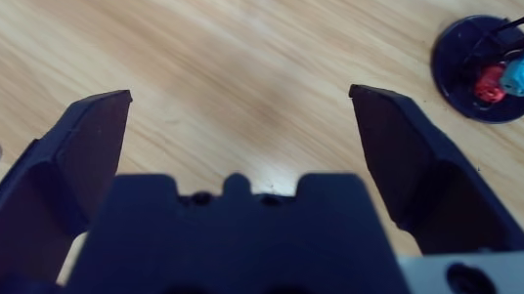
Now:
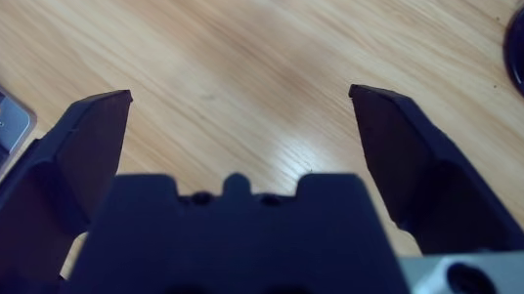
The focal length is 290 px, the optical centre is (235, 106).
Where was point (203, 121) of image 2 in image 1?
[169, 145]
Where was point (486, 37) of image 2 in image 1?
[414, 58]
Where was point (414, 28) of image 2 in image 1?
[353, 53]
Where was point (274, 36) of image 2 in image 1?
[232, 64]
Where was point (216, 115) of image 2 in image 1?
[181, 139]
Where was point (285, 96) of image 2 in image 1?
[245, 117]
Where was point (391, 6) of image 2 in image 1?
[332, 35]
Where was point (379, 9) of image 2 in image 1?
[322, 38]
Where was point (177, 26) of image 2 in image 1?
[142, 58]
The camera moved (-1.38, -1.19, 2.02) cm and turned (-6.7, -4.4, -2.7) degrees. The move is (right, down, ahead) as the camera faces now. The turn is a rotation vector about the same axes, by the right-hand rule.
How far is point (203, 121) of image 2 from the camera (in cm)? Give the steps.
In image 1: (169, 145)
Lens distortion: small
Corrected for the turn = (169, 145) rotated by (6.7, 4.4, 2.7) degrees = (192, 108)
Shift in y = 108 - 121 = -13 px
Pixels from centre = 108 - 106 = 2 px
Depth = (focal length * move down - pixels from centre * move ahead) / shift = (290 * (-1.19) - 2 * 2.02) / (-13) = (-345.1 - 4.04) / (-13) = -349.14 / (-13) = 26.9 cm
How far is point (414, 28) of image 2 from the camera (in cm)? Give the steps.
In image 1: (353, 53)
Lens distortion: small
Corrected for the turn = (353, 53) rotated by (6.7, 4.4, 2.7) degrees = (387, 21)
Shift in x = 387 - 414 = -27 px
Pixels from centre = 387 - 235 = 152 px
Depth = (focal length * move right - pixels from centre * move ahead) / shift = (290 * (-1.38) - 152 * 2.02) / (-27) = (-400.2 - 307.04) / (-27) = -707.24 / (-27) = 26.2 cm
